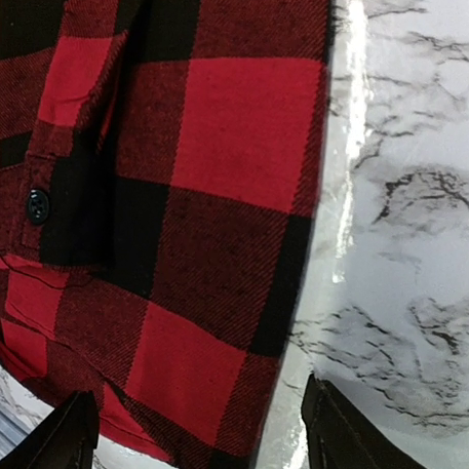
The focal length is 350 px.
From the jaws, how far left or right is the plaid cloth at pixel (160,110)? 1.1cm left.
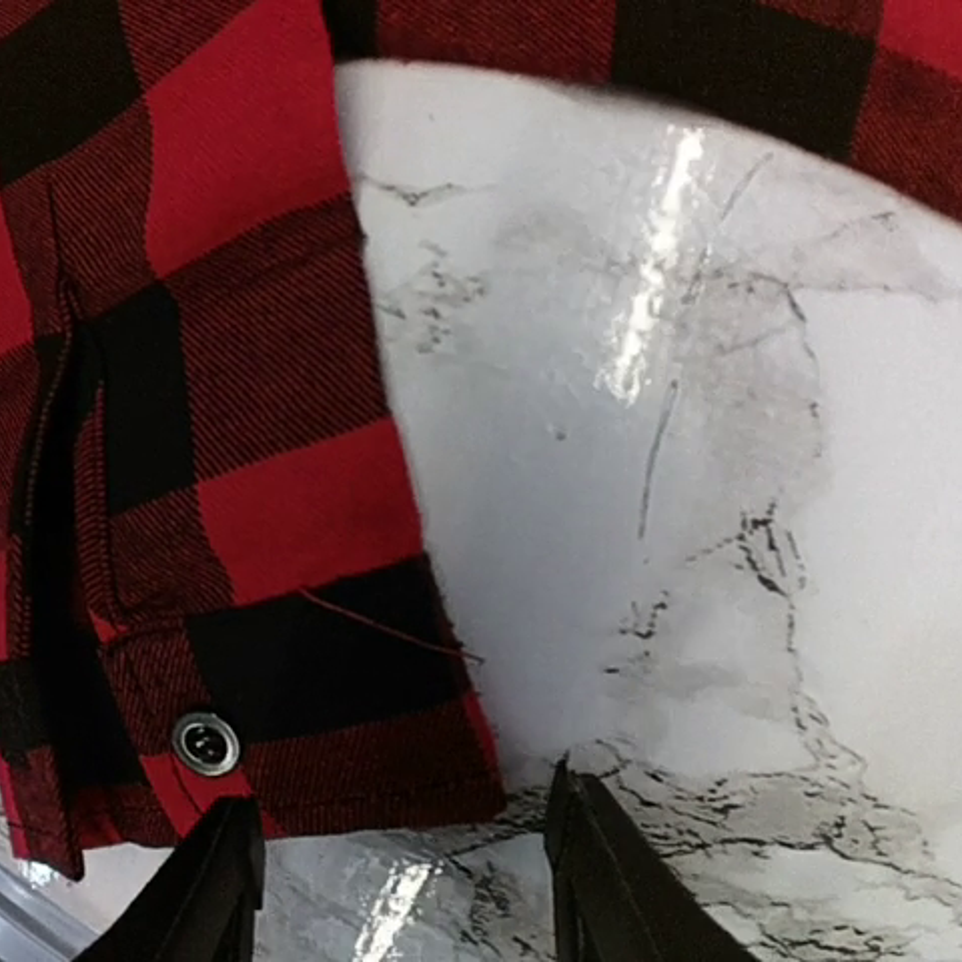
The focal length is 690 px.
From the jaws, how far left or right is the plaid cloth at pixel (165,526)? 3.5cm left.
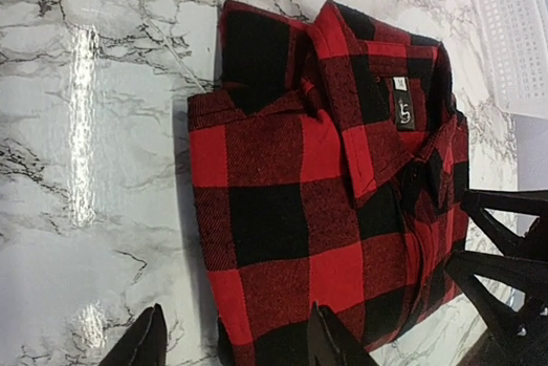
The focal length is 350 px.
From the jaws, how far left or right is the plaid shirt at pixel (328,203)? 4.7cm right.
